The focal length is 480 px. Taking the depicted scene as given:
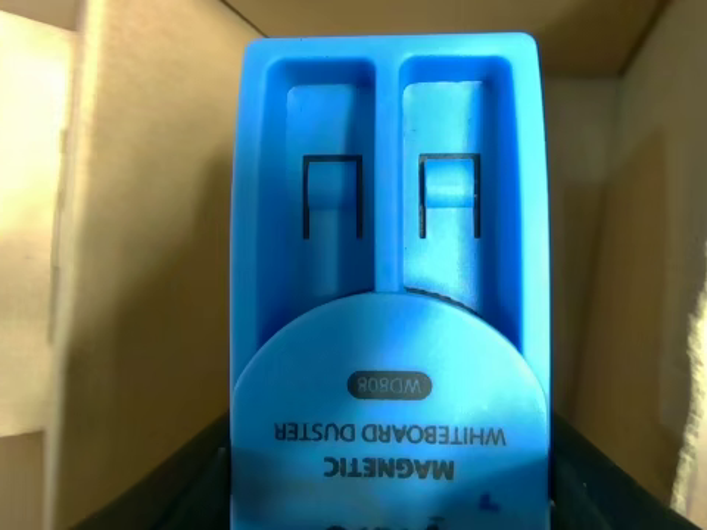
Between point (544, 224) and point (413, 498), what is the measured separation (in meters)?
0.045

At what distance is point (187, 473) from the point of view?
6.8 cm

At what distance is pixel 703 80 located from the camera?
8.4 cm

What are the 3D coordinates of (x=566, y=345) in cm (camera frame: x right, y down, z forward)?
(8.0, 3.0, 17.4)

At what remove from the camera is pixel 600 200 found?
16.9cm

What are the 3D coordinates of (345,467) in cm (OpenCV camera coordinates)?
(-0.1, 3.0, 7.1)

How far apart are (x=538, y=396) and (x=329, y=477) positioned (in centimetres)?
3.3

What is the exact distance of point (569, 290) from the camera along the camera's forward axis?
17.3cm

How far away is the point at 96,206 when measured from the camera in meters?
0.127

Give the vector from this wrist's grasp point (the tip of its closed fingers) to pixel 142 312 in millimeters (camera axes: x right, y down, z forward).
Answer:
(-68, -19, 52)

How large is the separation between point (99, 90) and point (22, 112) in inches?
5.88

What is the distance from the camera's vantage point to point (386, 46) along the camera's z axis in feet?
0.265

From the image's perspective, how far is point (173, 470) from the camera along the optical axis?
6.9cm

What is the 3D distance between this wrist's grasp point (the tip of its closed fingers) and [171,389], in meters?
0.096

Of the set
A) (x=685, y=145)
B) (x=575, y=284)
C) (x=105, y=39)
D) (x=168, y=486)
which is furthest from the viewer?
(x=575, y=284)

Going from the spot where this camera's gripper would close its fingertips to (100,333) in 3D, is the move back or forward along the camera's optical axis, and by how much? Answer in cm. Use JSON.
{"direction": "forward", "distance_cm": 4.0}

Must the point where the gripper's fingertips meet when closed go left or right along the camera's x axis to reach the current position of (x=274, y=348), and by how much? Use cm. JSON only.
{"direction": "left", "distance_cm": 1.7}

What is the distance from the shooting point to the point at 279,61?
0.271 ft

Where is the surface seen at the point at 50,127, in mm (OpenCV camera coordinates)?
(-143, -65, 234)

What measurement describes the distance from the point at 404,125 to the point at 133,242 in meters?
0.093

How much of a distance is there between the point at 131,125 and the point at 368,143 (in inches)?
3.17

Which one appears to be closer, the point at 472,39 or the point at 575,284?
the point at 472,39

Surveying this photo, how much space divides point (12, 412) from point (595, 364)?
283 mm

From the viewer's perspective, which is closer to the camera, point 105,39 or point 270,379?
point 270,379

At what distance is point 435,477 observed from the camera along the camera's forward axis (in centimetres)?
6.9

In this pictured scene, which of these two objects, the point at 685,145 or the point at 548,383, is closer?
the point at 548,383

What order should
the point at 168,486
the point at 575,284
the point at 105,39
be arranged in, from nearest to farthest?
the point at 168,486 < the point at 105,39 < the point at 575,284
